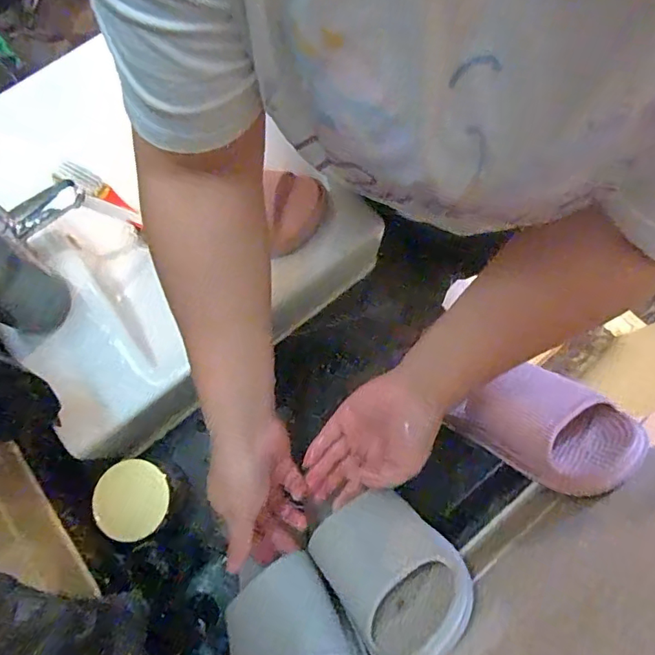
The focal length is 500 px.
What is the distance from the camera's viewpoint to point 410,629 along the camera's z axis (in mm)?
413

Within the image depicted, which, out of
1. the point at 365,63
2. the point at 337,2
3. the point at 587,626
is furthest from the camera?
the point at 587,626

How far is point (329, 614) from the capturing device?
43.5cm

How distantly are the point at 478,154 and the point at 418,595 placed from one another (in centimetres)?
35.3

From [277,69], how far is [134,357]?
40.5 cm

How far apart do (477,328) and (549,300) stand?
63 mm

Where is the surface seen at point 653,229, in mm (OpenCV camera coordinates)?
(193, -59, 301)

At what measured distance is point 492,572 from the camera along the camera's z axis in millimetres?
456

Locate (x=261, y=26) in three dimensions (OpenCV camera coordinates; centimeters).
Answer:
(-3.3, -15.2, 24.0)

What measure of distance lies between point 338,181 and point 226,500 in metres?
0.359

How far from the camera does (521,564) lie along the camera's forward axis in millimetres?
435

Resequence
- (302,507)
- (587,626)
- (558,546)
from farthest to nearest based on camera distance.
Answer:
1. (302,507)
2. (558,546)
3. (587,626)

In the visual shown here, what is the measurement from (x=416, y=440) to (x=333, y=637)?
171 millimetres

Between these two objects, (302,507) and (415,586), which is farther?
(302,507)

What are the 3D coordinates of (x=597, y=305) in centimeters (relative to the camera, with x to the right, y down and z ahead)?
(20.0, -1.8, 37.7)

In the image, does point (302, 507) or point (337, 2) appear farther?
point (302, 507)

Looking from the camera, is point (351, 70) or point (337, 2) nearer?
point (337, 2)

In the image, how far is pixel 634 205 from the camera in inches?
11.53

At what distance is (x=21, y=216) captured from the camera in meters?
0.525

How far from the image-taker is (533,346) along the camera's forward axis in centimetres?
41.4

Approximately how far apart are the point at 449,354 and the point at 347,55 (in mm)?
279

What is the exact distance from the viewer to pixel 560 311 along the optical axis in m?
0.398

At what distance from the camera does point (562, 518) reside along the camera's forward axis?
43.3 cm
